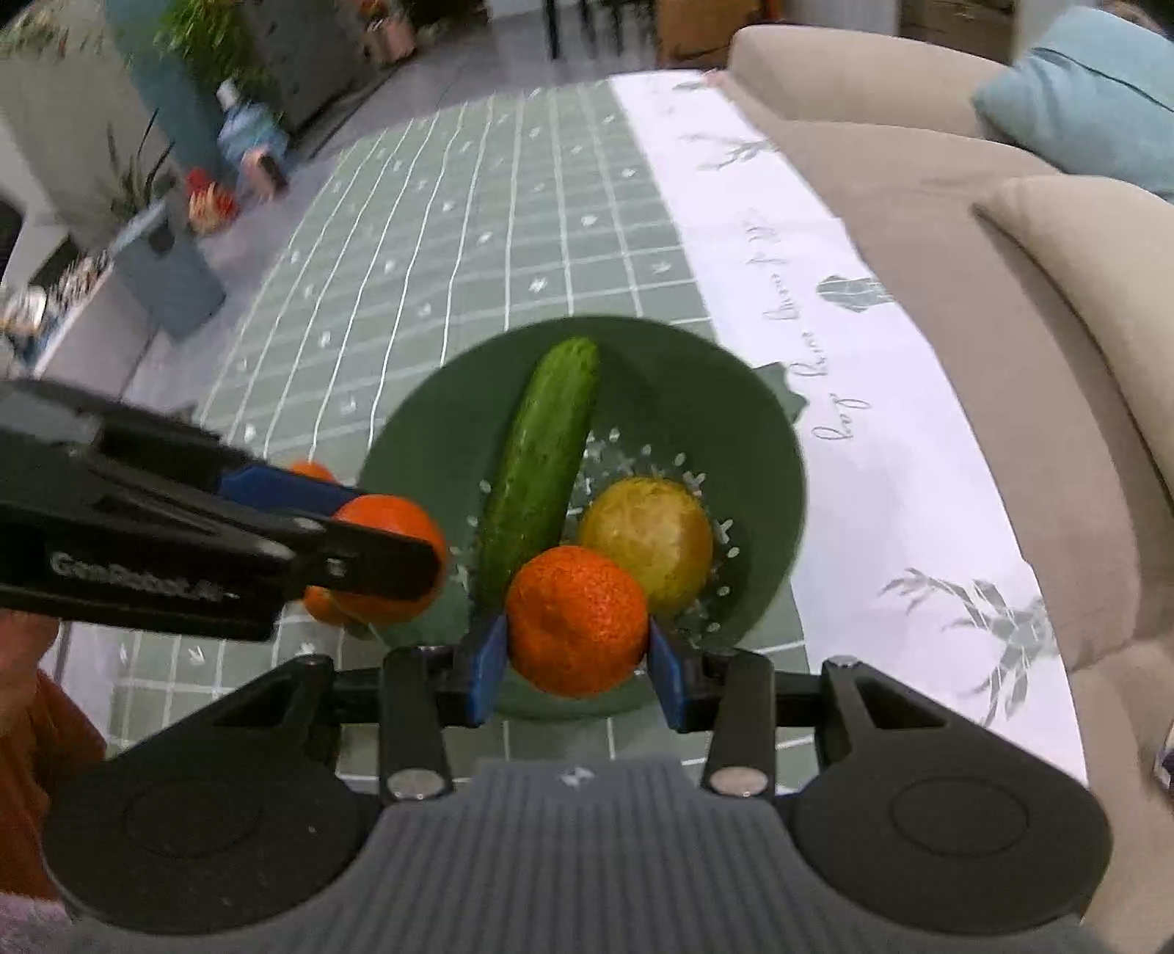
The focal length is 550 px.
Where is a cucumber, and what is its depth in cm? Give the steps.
Location: (523, 518)
Endpoints: (499, 463), (573, 486)
Size in the image = √((573 - 499)² + (486 - 463)²) = 77 px
Physical size ≈ 3.7 cm
Distance = focal length · physical size / size in the image = 550 · 3.7 / 77 = 26.4 cm
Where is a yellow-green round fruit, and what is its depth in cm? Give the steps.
Location: (646, 525)
Endpoints: (606, 490), (703, 585)
Size in the image = √((703 - 606)² + (585 - 490)²) = 136 px
Physical size ≈ 5.9 cm
Distance = focal length · physical size / size in the image = 550 · 5.9 / 136 = 23.9 cm
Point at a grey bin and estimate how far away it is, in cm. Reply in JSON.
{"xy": [156, 260], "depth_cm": 109.1}
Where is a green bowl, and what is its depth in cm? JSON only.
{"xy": [682, 409], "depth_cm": 27.9}
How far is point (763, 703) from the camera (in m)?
0.077
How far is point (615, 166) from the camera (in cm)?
51.8
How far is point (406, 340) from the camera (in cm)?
40.9
